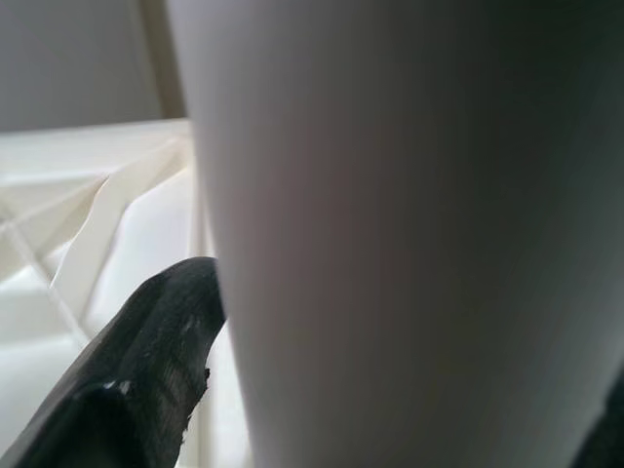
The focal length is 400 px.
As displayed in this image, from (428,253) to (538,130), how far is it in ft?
0.076

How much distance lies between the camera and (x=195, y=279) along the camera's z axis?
7.3cm

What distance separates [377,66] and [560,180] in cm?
3.2

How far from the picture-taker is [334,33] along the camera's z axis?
0.059m

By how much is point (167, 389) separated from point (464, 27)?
0.067m

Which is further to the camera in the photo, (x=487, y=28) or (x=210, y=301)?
(x=210, y=301)

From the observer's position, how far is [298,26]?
6.4 cm

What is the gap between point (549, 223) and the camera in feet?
0.199

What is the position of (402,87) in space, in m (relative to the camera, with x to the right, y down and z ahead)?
(0.013, -0.020, 0.055)

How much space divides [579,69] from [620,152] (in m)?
0.017

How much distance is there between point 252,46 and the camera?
0.077 metres

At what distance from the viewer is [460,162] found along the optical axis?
56 millimetres

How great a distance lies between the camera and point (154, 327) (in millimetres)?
63

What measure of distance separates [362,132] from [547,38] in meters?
0.027

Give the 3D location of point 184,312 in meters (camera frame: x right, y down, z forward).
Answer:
(-0.022, 0.014, 0.067)

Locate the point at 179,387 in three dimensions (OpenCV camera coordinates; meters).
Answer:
(-0.021, 0.025, 0.063)

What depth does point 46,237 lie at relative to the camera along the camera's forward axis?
0.271 metres

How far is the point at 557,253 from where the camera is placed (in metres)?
0.063
